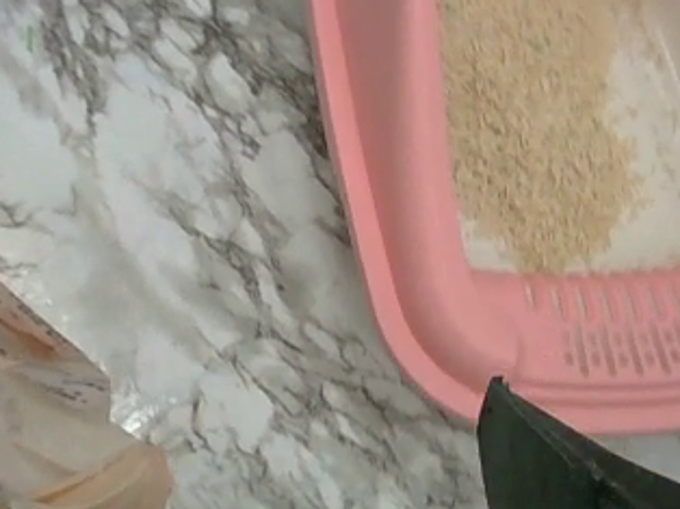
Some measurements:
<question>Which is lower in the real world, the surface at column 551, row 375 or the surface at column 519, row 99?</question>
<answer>surface at column 519, row 99</answer>
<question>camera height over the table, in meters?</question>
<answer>0.426</answer>
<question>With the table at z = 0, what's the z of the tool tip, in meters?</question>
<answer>0.279</answer>
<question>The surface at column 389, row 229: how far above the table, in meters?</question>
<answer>0.089</answer>
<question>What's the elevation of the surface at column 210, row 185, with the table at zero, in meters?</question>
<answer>0.000</answer>
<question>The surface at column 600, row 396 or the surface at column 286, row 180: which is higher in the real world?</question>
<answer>surface at column 600, row 396</answer>
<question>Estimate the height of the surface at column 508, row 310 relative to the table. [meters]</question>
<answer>0.093</answer>
